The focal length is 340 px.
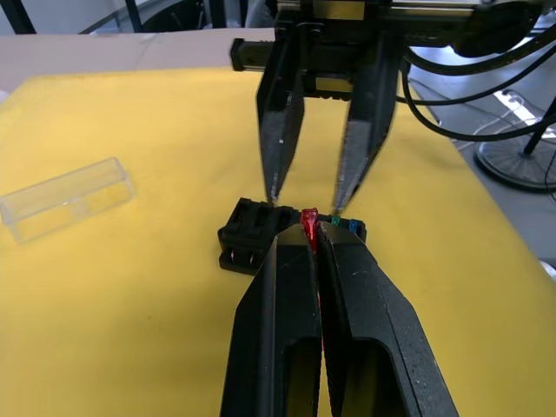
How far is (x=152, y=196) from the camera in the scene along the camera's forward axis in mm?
275

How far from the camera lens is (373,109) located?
0.383 ft

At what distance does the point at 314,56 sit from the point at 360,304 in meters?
0.12

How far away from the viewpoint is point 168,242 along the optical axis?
9.58 inches

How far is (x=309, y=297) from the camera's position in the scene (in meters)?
0.07

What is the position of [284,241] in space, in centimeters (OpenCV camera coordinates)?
(0.2, 0.8, 8.1)

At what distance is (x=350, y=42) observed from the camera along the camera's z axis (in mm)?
141

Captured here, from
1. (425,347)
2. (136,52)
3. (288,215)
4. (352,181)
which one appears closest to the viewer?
(425,347)

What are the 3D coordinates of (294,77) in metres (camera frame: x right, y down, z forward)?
(0.007, -0.052, 0.137)

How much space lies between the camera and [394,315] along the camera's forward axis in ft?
0.21

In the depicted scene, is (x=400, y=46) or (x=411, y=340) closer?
(x=411, y=340)

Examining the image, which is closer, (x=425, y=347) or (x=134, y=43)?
(x=425, y=347)

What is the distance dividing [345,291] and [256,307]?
0.02 metres

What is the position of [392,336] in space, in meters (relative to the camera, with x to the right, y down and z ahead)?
(0.021, 0.023, 0.060)

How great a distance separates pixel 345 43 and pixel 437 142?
8.67 inches

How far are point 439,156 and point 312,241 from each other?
0.874 feet

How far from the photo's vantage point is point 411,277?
0.22 metres

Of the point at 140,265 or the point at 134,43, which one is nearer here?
the point at 140,265

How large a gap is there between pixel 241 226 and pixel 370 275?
0.15 m

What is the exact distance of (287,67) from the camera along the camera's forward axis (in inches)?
5.31

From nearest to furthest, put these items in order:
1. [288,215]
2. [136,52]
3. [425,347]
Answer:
[425,347] < [288,215] < [136,52]

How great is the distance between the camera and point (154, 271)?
227 millimetres

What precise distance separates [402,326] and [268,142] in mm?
78
